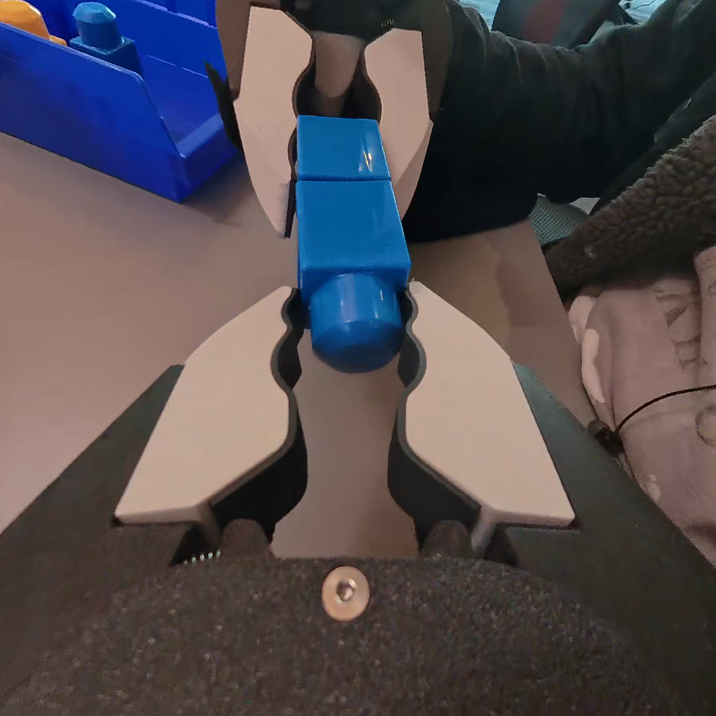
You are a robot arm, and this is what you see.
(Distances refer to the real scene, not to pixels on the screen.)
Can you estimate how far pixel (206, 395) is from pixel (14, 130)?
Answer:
38.3 cm
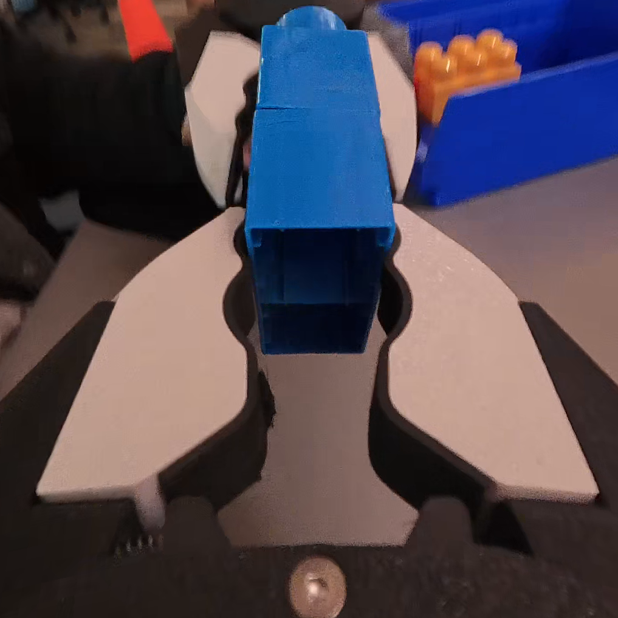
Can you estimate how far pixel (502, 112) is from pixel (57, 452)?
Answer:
34.6 cm
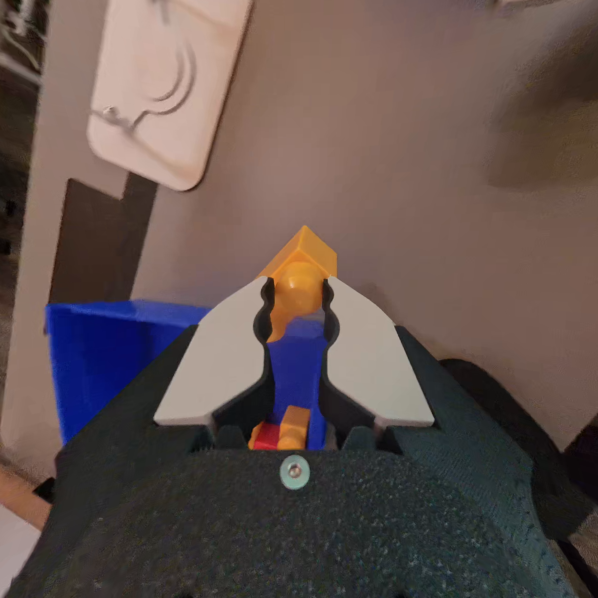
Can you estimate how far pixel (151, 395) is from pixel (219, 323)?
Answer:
3.3 cm
